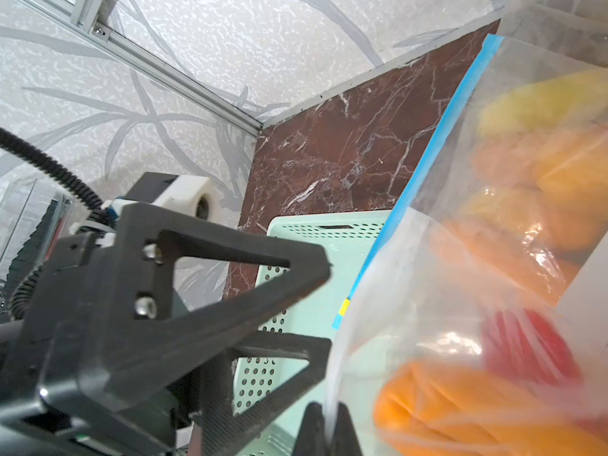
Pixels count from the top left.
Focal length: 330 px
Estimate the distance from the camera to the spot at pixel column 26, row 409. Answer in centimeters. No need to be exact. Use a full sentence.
In this image, the depth of the spot at pixel column 26, row 409 is roughly 10 cm.
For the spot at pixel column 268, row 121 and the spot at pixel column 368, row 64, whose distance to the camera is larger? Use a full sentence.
Of the spot at pixel column 268, row 121 and the spot at pixel column 368, row 64, the one sitting further away is the spot at pixel column 268, row 121.
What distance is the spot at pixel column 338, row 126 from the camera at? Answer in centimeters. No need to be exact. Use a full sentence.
The depth of the spot at pixel column 338, row 126 is 61 cm.
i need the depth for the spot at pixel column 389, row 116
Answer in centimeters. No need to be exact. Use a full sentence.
As far as I can tell, the spot at pixel column 389, row 116 is 52 cm from the camera.
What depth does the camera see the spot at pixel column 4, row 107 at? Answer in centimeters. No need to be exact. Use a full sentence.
From the lens, the spot at pixel column 4, row 107 is about 59 cm away.
